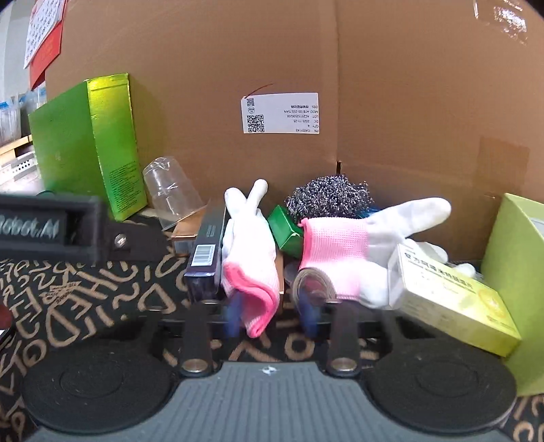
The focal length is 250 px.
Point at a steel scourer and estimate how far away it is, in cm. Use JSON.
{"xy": [328, 197], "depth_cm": 21.1}
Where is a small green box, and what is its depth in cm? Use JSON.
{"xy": [285, 230], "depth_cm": 21.6}
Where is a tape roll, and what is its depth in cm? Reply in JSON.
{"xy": [311, 283], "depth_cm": 14.7}
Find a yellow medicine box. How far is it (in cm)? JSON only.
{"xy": [452, 302], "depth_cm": 12.3}
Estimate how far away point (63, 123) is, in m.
0.257
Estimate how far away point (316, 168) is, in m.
0.242
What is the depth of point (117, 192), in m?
0.309
